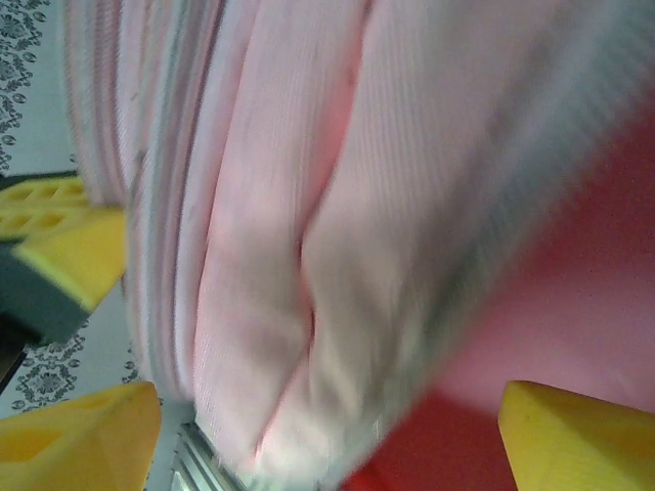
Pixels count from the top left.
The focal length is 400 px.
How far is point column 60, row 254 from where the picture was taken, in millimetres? ~138 millimetres
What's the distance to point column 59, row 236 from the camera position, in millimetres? ~138 millimetres
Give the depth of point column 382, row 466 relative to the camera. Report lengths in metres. ~0.292 metres
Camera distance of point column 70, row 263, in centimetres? ~14.1 centimetres
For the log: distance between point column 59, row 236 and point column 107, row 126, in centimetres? ~4.2 centimetres
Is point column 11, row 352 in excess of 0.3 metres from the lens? nope
